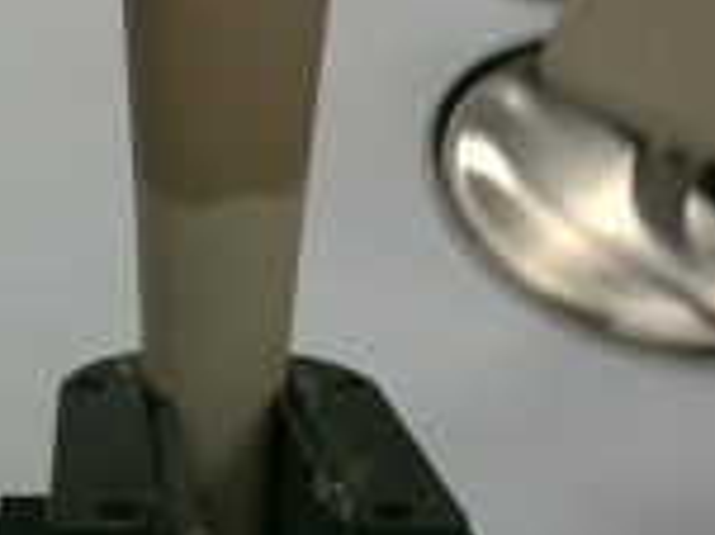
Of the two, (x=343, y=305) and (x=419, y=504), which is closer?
(x=419, y=504)

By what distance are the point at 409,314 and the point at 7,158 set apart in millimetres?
130

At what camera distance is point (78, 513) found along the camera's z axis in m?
0.07

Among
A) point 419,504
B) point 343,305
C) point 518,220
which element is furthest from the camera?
point 518,220

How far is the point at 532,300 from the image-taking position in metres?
0.30

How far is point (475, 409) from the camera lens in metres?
0.27

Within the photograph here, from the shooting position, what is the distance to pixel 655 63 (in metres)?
0.23

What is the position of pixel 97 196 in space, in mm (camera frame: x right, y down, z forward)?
(-78, -22, 302)

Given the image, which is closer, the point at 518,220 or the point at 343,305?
the point at 343,305

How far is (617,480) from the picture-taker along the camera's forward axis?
0.27 meters

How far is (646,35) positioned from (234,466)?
16.6cm

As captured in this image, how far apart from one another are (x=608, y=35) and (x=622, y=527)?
0.11m

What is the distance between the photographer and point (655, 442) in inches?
10.87

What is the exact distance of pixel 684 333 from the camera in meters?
0.30

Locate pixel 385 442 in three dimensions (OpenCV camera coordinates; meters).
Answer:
(0.002, 0.015, 0.088)

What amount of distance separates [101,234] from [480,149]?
121 mm

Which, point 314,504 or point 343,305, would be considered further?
point 343,305

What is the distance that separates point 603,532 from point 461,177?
0.12 meters

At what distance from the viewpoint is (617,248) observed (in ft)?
1.03

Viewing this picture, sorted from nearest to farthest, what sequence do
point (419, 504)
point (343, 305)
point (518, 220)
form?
point (419, 504) < point (343, 305) < point (518, 220)

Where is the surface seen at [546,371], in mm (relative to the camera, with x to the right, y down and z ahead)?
(48, 28, 285)

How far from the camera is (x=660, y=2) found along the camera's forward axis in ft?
0.75

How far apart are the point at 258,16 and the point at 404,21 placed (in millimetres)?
318
